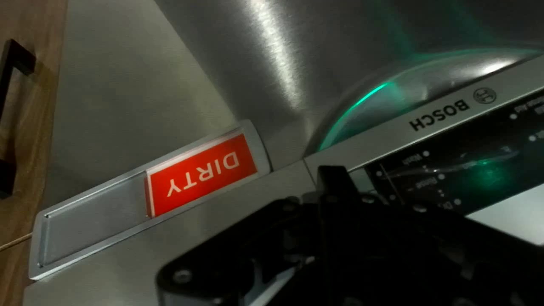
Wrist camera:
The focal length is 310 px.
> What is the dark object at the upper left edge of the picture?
It is a dark handle on a wooden surface.
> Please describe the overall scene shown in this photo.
The photo shows a close view of a metallic Bosch appliance with a black control panel, seen upside down and at a tilt. A silver holder with a red label reading "DIRTY" is attached to a grey surface, and a wooden surface with a dark handle appears at the left edge. Dark gripper parts extend into the view from the bottom.
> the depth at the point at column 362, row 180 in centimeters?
17.7 centimeters
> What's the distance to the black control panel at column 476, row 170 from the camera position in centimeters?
16.8 centimeters
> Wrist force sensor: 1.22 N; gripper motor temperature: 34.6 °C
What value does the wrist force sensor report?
The wrist force sensor reports 1.22 N.
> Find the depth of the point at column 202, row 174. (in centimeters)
21.7 centimeters
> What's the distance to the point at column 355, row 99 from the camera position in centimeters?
22.3 centimeters
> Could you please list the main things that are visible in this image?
The image shows a silver sign holder with a red label, a metallic Bosch appliance with a black control panel, a wooden surface with a dark handle, and black gripper parts.
